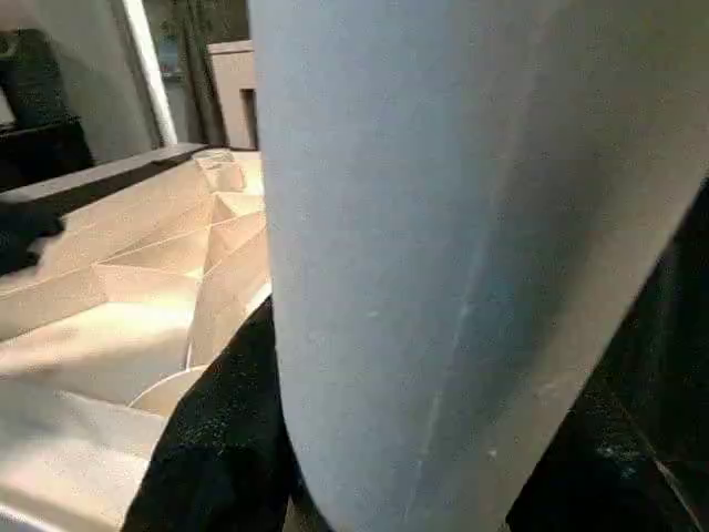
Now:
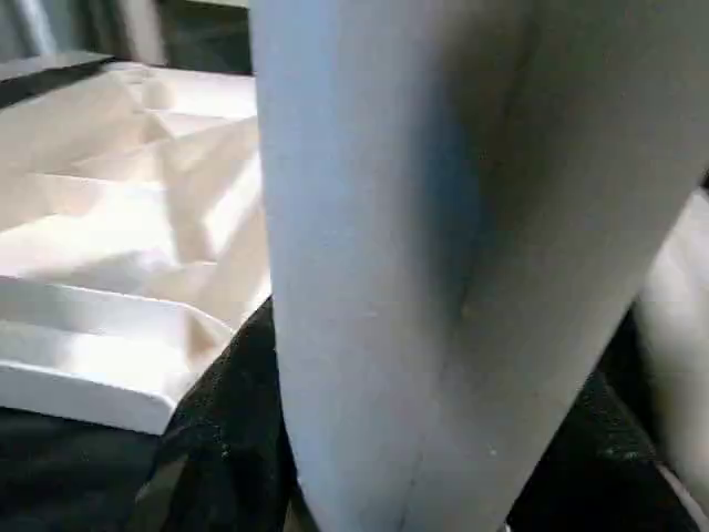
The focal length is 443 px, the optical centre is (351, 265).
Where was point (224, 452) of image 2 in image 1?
on the gripper
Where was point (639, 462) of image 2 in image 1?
on the gripper
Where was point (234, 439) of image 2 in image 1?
on the gripper
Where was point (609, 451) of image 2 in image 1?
on the gripper
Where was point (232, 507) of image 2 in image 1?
on the gripper
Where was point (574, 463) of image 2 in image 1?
on the gripper
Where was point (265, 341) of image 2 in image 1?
on the gripper
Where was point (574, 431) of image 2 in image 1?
on the gripper
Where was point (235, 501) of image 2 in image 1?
on the gripper
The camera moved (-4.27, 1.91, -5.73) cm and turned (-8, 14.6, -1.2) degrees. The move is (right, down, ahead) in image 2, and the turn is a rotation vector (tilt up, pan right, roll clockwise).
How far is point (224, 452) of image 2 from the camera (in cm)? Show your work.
In image 1: it moves with the camera, so can't triangulate
Depth ≈ 6.2 cm
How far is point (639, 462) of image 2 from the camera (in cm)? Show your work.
In image 1: it moves with the camera, so can't triangulate
Depth ≈ 6.2 cm
